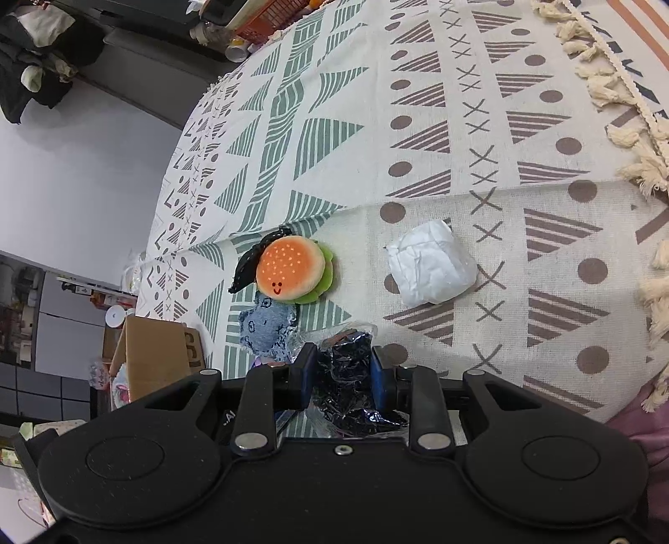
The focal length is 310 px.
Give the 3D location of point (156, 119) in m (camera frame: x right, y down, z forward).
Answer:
(-0.952, -0.799, 1.236)

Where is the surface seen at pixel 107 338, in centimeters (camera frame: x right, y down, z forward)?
(-182.3, 48.5, 187.6)

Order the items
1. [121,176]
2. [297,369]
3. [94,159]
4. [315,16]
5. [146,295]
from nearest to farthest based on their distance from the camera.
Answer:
[297,369]
[315,16]
[146,295]
[94,159]
[121,176]

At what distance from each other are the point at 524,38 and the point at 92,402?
11.063ft

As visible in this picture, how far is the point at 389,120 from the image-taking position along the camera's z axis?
0.218 m

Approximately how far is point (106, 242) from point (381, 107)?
1365mm

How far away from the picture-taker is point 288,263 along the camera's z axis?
206mm

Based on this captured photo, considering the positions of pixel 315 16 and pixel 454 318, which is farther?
pixel 315 16

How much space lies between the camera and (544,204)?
139 mm

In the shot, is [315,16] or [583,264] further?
[315,16]

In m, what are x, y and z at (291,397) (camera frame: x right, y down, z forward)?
(-0.016, 0.038, 0.093)

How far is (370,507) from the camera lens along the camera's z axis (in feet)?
0.132

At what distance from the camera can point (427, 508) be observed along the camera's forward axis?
39 millimetres

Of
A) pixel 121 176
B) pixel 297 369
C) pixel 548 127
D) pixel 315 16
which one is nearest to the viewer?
pixel 297 369

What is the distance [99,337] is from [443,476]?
104.56 inches

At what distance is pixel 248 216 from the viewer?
30.5 centimetres

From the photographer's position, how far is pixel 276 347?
0.755 ft

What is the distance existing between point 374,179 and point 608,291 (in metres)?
0.166

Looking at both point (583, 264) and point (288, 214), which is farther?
point (288, 214)

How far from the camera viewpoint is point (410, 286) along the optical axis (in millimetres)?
156

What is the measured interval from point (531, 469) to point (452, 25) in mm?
313

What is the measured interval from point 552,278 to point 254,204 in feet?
0.894

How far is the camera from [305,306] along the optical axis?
22.8cm
